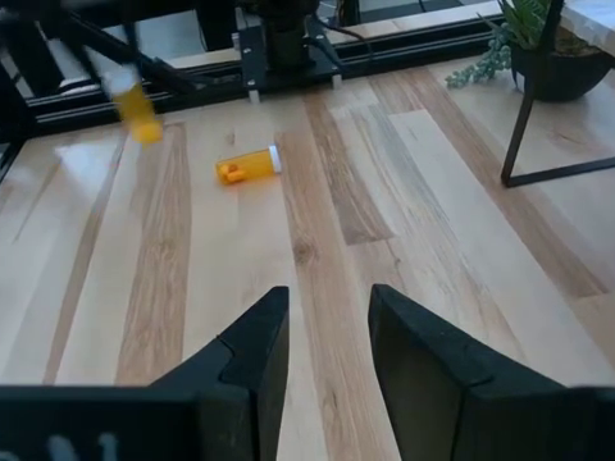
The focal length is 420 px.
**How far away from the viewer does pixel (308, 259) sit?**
336 mm

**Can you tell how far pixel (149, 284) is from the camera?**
334 mm

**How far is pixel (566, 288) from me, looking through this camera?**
292 mm

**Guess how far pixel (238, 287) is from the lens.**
322 mm

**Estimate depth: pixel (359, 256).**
332 mm

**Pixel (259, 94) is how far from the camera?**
533 mm

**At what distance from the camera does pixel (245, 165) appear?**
410 mm

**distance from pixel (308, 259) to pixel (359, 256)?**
41 mm

